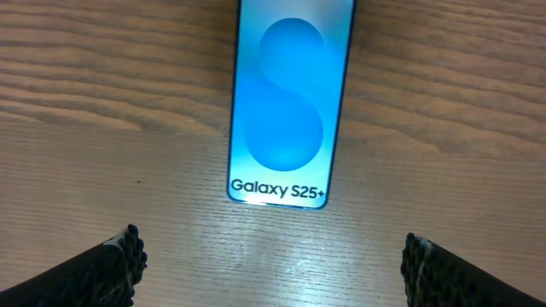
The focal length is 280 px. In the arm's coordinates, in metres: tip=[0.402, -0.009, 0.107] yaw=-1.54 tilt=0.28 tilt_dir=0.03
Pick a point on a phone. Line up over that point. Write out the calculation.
Phone: pixel (293, 31)
Going straight down, the gripper lands at: (274, 174)
Gap right in the image ≈ 0.012 m
Gap up in the image ≈ 0.097 m
Image right, in the arm's axes = (cos(yaw), sin(yaw)) = (cos(-1.54), sin(-1.54)) = (0.031, -1.000)
Image up, in the arm's axes = (-sin(yaw), cos(yaw)) = (1.000, 0.031)
Move = gap right × image right + gap up × image up = 0.012 × (0.031, -1.000) + 0.097 × (1.000, 0.031) = (0.097, -0.009) m
New position = tip + move = (0.402, -0.009) + (0.097, -0.009) = (0.499, -0.018) m
Distance to move = √(0.097² + (-0.009)²) = 0.097 m
Lined up to begin with (within 0.02 m)? 0.097 ≥ 0.02, so no
